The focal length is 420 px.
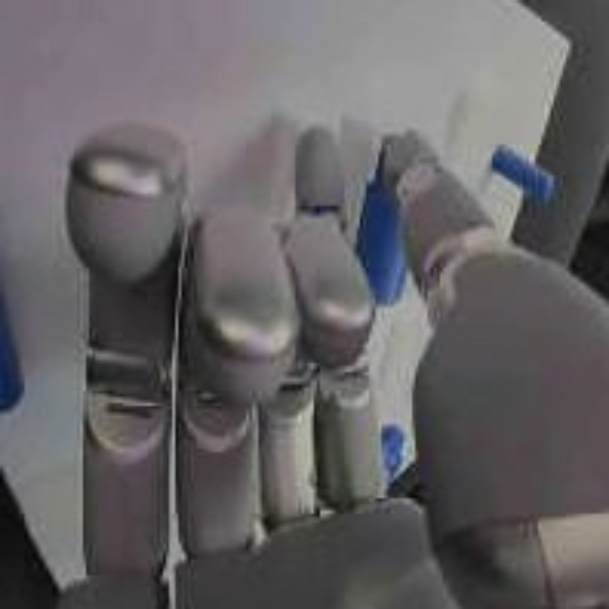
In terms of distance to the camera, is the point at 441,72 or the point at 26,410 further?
the point at 441,72

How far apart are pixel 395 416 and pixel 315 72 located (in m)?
0.25

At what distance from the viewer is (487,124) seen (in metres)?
0.22

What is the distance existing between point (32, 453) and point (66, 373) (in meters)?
0.03

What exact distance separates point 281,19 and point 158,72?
0.04 metres

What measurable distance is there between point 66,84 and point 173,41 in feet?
0.10

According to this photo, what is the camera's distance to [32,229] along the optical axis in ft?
0.35

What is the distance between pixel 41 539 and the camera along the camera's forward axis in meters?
0.16

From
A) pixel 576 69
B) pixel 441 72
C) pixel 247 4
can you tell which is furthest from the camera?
pixel 576 69

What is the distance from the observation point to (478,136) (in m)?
0.22

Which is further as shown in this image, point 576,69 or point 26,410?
point 576,69

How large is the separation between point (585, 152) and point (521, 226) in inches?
7.01

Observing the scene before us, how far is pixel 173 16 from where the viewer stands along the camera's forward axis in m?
0.10

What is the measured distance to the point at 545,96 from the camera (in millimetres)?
264

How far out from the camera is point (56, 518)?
0.16 meters

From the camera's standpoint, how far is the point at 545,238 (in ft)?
1.44

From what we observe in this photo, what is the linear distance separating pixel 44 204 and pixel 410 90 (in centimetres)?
14.8

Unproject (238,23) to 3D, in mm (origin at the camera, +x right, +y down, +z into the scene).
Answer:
(-22, -68, 114)

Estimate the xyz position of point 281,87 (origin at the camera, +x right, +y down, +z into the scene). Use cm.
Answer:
(-0.9, -5.9, 13.3)

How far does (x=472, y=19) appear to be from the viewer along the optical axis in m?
0.17

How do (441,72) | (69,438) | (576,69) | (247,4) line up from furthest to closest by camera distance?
1. (576,69)
2. (441,72)
3. (69,438)
4. (247,4)

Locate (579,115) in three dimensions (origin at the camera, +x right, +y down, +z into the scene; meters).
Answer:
(0.286, -0.159, 0.348)
